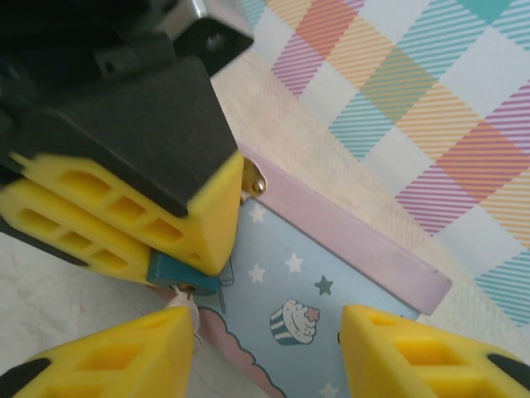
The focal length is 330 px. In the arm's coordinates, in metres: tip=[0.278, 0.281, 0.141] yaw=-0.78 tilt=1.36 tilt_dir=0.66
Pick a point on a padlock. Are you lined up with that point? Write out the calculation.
Padlock: pixel (180, 274)
Going straight down, the gripper lands: below the picture
Offset right in the picture ≈ -0.025 m
Offset up in the picture ≈ 0.014 m
Picture right, in the arm's axes = (cos(yaw), sin(yaw)) = (cos(-0.78), sin(-0.78)) = (0.711, -0.703)
Picture up, in the arm's axes = (-sin(yaw), cos(yaw)) = (0.703, 0.711)
Move = offset right × picture right + offset up × picture up = -0.025 × (0.711, -0.703) + 0.014 × (0.703, 0.711) = (-0.008, 0.028) m
Target = tip + move = (0.278, 0.281) + (-0.008, 0.028) = (0.270, 0.309) m
Length of the move = √((-0.008)² + 0.028²) = 0.029 m
Lined up (within 0.02 m)? 0.029 ≥ 0.02, so no
